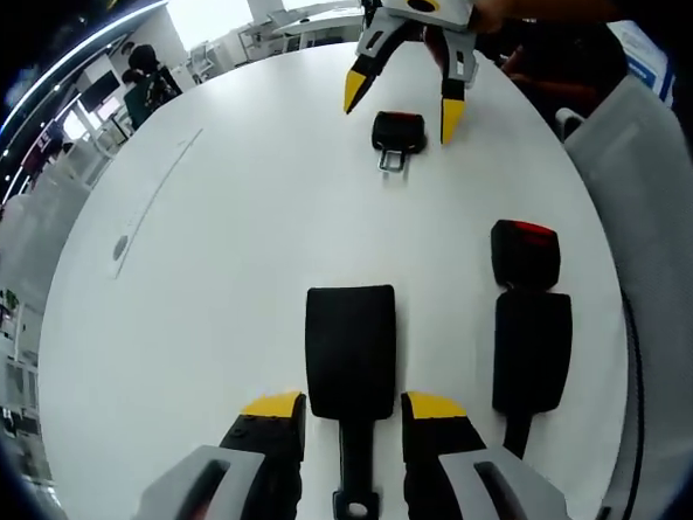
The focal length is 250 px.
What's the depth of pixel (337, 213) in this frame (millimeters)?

I'd estimate 206mm.

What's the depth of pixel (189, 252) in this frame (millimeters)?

I'd estimate 215mm.

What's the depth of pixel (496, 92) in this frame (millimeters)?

I'd estimate 293mm.

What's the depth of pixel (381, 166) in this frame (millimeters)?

I'd estimate 220mm.

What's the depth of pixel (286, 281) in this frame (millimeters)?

I'd estimate 183mm.

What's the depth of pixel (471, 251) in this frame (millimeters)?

I'd estimate 172mm.

